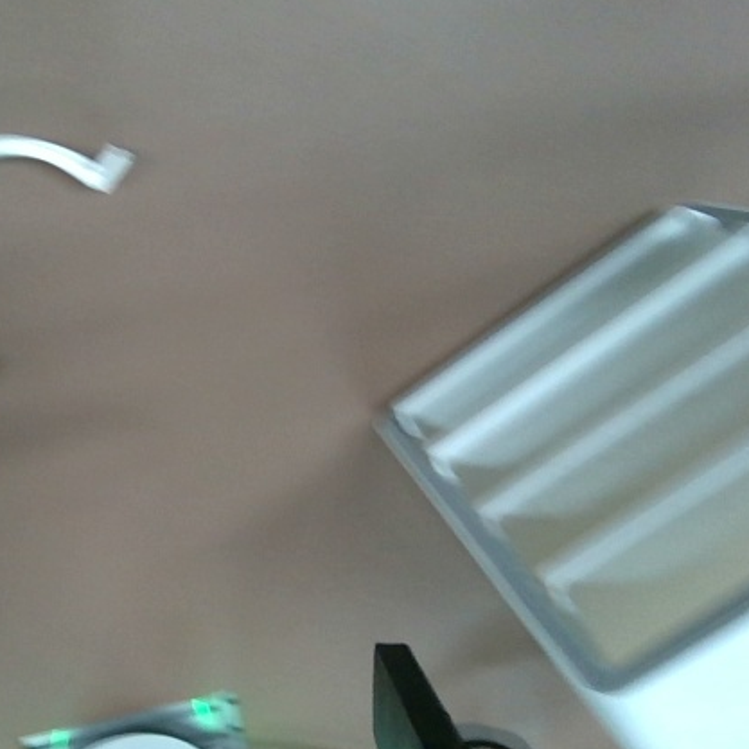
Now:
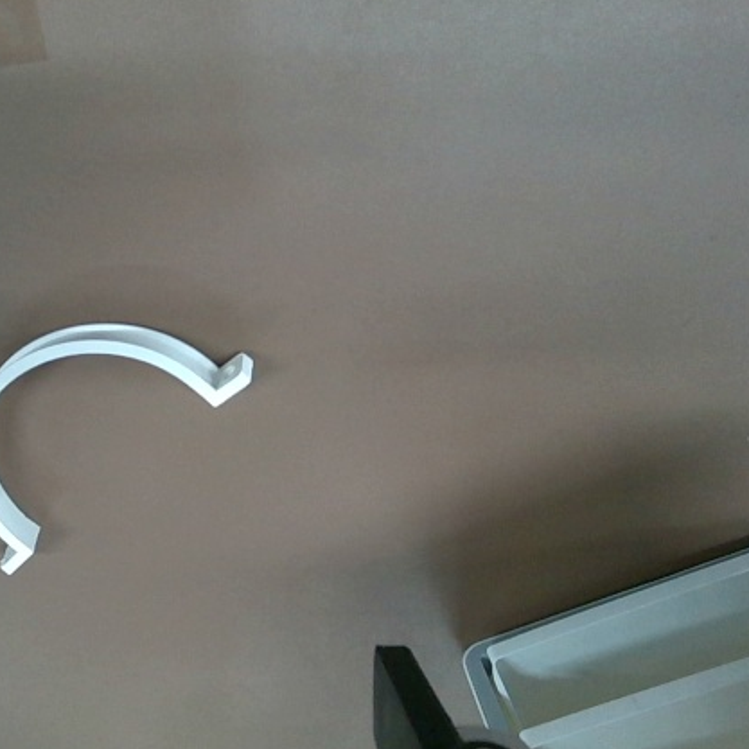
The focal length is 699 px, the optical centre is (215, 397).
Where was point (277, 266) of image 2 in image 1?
[123, 60]
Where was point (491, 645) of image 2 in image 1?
[397, 405]
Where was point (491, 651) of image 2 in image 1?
[398, 410]
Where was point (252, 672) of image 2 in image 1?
[197, 481]
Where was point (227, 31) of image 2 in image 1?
out of view
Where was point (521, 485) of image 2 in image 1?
[383, 237]
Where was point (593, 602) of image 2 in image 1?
[478, 346]
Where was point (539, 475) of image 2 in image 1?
[395, 224]
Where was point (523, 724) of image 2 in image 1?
[432, 445]
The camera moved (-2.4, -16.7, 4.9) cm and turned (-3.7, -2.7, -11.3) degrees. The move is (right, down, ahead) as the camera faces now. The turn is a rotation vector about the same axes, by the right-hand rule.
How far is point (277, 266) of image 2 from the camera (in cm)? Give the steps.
Same point in image 1: (123, 60)
Lens distortion: small
Without the rotation = (123, 60) rotated by (3.7, 2.7, 11.3) degrees = (228, -5)
Disparity in y = -5 - 266 = -271 px
Pixels from centre = -5 - 397 = -402 px
Depth = (focal length * move down - pixels from centre * move ahead) / disparity = (699 * (-16.7) - (-402) * 4.9) / (-271) = (-11673.3 - (-1969.8)) / (-271) = -9703.5 / (-271) = 35.8 cm
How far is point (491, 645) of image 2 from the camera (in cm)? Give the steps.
Same point in image 1: (397, 405)
Lens distortion: small
Without the rotation = (397, 405) rotated by (3.7, 2.7, 11.3) degrees = (432, 399)
Disparity in y = 399 - 645 = -246 px
Pixels from centre = 399 - 397 = 2 px
Depth = (focal length * move down - pixels from centre * move ahead) / disparity = (699 * (-16.7) - 2 * 4.9) / (-246) = (-11673.3 - 9.8) / (-246) = -11683.1 / (-246) = 47.5 cm
